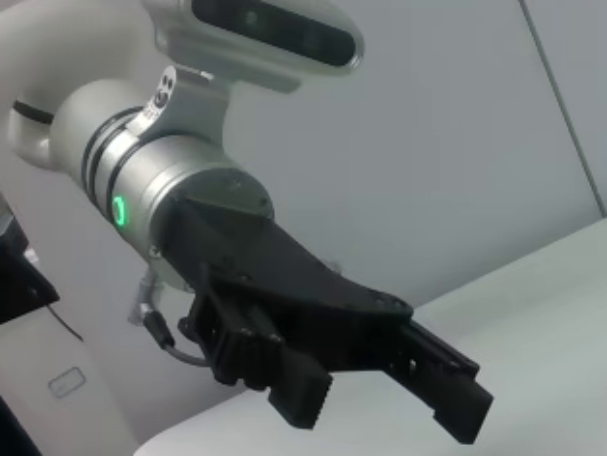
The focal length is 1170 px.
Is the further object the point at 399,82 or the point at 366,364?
the point at 399,82

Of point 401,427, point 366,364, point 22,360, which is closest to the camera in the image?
point 366,364

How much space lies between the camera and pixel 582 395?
623 millimetres

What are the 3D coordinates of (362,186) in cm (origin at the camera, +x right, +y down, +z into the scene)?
(4.4, -3.1, 87.2)

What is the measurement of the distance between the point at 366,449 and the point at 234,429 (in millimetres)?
154

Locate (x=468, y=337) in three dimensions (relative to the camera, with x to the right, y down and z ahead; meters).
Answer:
(0.112, 0.074, 0.786)

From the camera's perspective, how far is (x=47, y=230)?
0.857 m

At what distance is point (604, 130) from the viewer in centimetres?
88.1

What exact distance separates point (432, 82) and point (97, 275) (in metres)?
0.281

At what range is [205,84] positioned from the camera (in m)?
0.525

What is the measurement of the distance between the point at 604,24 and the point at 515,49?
71 mm

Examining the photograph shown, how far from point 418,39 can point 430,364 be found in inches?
17.24

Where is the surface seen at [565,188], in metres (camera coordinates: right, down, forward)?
(0.202, -0.031, 0.889)

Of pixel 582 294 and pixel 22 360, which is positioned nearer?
pixel 582 294

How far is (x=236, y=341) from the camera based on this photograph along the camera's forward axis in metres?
0.408

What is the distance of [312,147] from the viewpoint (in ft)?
2.825

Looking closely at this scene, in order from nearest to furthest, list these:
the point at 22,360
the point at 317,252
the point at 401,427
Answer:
the point at 401,427, the point at 317,252, the point at 22,360

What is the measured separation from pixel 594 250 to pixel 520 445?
273mm

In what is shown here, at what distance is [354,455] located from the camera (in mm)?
687

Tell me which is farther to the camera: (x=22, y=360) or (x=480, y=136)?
(x=22, y=360)

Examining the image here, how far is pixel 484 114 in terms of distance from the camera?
86.9cm

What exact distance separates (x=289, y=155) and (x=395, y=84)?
94 mm

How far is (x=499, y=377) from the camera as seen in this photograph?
69.8 centimetres
